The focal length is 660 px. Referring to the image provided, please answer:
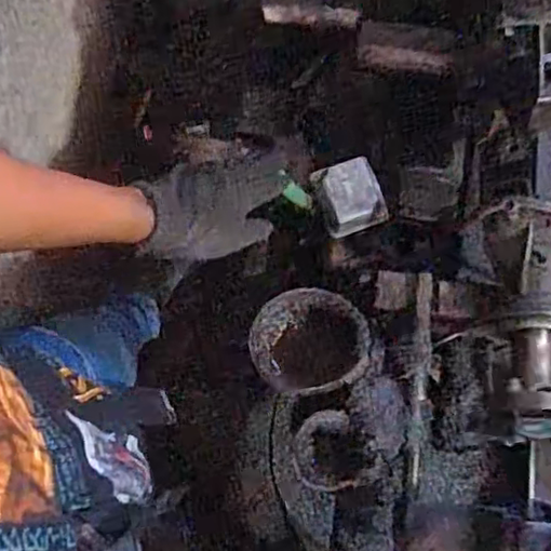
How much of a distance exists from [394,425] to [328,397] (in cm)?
7.4

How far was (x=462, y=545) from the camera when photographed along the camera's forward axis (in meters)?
0.623

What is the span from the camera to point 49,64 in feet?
3.814

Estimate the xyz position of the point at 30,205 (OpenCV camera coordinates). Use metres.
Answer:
(-0.175, -0.047, 0.467)

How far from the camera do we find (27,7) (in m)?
1.051

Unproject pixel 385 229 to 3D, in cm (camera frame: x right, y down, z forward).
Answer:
(12.7, -5.0, 80.0)

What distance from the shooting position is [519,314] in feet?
2.169

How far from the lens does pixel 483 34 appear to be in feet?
2.564

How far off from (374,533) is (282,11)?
0.656 meters

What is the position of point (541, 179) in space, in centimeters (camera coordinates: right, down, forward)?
(25.9, -9.0, 67.4)

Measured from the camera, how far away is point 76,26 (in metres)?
1.357

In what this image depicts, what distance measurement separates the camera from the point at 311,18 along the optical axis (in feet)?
2.983

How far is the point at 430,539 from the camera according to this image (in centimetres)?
63.7

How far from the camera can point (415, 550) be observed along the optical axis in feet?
2.091
